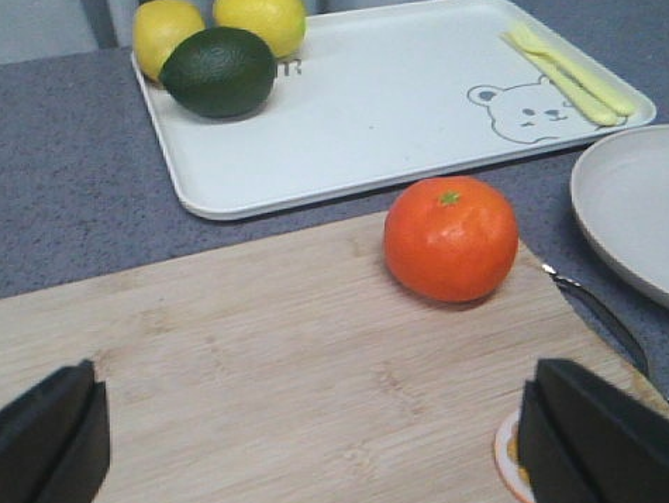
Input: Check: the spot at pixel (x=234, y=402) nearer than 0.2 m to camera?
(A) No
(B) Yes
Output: (A)
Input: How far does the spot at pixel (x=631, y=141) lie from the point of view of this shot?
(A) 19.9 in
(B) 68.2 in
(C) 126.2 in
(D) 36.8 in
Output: (A)
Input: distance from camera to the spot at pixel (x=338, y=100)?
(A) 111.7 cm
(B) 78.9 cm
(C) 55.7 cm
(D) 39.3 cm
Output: (C)
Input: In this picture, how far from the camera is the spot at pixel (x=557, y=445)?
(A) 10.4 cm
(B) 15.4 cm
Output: (A)
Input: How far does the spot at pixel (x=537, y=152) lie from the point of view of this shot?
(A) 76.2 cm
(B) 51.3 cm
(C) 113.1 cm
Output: (B)
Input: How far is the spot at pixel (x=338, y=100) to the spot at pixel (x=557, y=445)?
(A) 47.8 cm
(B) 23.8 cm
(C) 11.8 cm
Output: (A)
